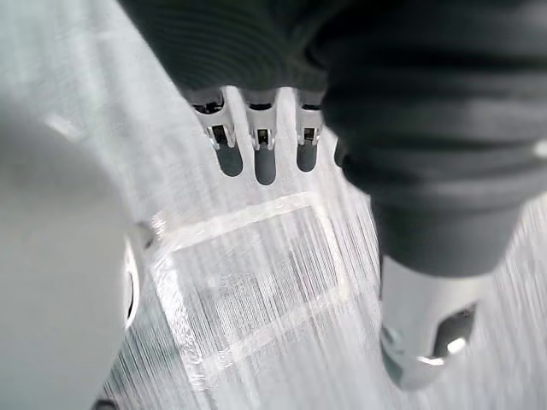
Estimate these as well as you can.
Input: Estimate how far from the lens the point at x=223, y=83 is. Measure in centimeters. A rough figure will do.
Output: approximately 7 centimeters
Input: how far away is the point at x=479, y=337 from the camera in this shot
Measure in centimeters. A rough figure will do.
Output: approximately 89 centimeters
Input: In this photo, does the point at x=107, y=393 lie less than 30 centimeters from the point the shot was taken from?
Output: nope
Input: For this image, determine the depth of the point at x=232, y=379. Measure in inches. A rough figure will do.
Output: approximately 20 inches
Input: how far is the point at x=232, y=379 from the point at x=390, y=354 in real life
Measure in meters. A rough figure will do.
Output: approximately 0.56 meters
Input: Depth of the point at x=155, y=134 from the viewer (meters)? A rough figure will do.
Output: approximately 0.49 meters
